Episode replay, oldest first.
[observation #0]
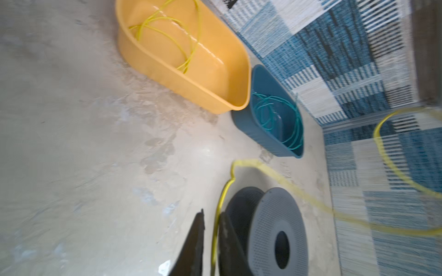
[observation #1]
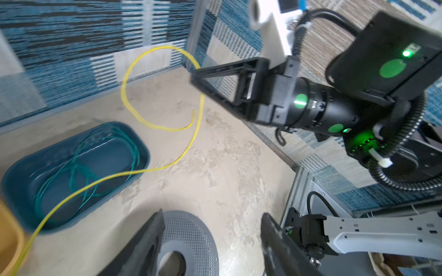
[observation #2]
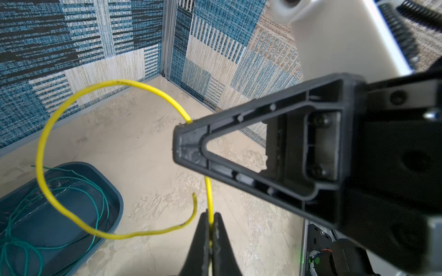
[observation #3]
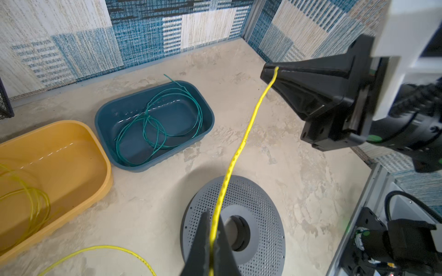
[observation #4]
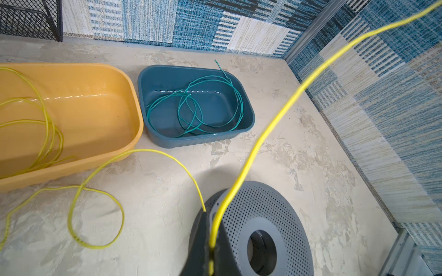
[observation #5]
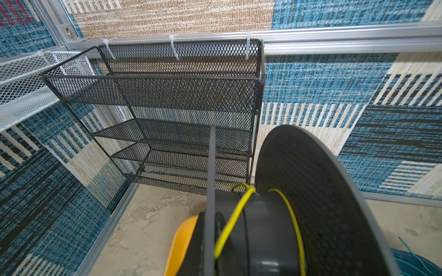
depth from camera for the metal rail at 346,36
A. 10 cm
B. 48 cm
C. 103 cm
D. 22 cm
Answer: D.
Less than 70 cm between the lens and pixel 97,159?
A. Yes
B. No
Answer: A.
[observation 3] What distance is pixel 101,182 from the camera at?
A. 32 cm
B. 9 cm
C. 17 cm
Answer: A.
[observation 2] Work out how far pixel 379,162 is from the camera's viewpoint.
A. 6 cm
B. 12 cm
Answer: A.
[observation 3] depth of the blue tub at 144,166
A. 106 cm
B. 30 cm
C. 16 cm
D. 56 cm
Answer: B.
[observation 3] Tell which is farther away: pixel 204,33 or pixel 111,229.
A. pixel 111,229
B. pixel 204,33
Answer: B.
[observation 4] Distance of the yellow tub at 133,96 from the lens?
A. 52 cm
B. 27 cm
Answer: B.
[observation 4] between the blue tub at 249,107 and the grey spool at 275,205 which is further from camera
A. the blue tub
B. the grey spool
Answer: A.
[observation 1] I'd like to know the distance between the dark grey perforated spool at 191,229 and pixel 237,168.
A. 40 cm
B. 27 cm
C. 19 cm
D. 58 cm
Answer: B.
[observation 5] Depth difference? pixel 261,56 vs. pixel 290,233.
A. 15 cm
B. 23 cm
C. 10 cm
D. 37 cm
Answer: C.
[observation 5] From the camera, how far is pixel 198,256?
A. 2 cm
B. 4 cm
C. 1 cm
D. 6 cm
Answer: D.
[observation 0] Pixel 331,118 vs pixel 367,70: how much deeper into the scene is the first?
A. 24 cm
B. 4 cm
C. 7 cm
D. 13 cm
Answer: A.
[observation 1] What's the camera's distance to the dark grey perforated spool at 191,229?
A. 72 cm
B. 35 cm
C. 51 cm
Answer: B.
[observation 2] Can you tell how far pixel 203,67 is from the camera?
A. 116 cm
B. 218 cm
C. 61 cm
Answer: C.
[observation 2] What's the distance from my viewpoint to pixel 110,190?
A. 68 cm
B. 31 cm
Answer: B.
